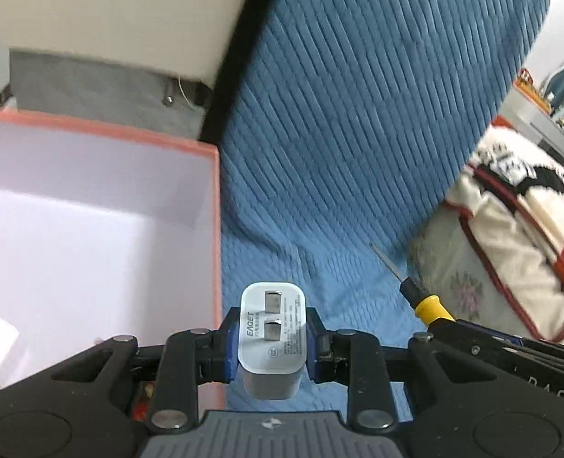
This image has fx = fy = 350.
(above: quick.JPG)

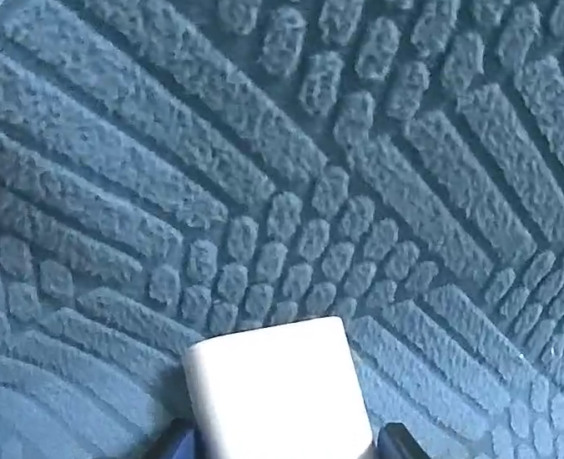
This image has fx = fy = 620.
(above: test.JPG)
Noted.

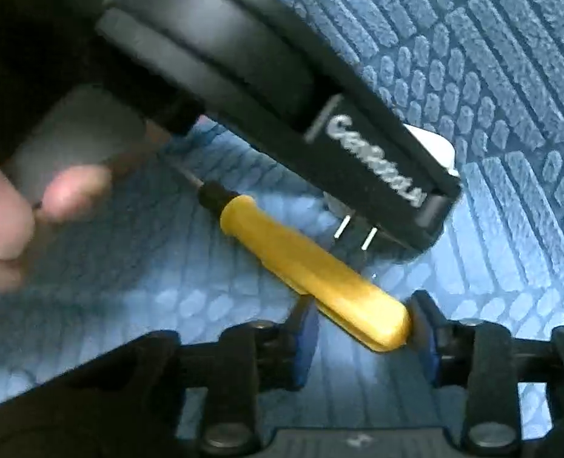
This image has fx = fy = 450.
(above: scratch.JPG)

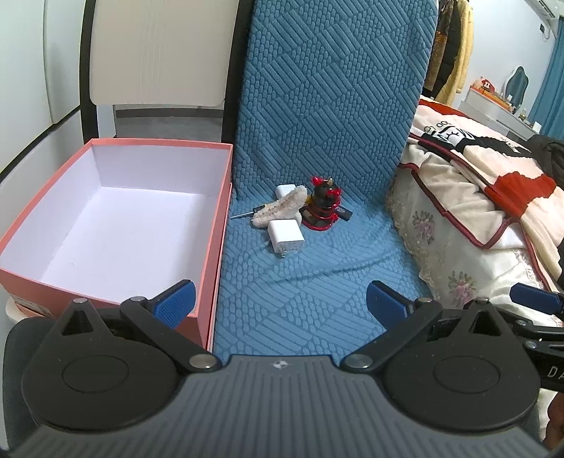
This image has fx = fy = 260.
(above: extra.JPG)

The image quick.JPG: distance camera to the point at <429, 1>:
12.1 inches
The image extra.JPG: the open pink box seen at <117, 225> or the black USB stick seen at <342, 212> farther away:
the black USB stick
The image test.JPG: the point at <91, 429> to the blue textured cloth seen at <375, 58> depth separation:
2.2 inches
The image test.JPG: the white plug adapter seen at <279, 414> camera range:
5.9 inches
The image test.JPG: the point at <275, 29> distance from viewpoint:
3.8 inches
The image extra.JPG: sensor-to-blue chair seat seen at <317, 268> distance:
16.9 inches
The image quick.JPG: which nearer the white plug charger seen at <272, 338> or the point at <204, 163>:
the white plug charger seen at <272, 338>
